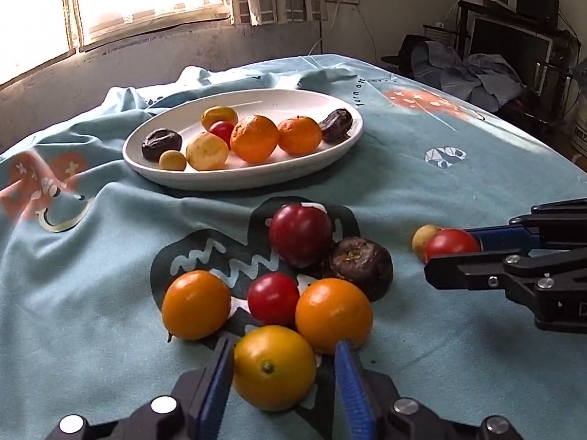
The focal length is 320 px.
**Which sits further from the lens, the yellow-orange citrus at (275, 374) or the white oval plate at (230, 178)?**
That's the white oval plate.

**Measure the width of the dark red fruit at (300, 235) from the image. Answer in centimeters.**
Probably around 3.9 centimeters.

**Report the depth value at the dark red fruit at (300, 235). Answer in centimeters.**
Around 18.4 centimeters.

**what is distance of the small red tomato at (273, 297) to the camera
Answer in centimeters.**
It's about 16.1 centimeters away.

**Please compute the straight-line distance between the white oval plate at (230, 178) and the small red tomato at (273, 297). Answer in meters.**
I get 0.108 meters.

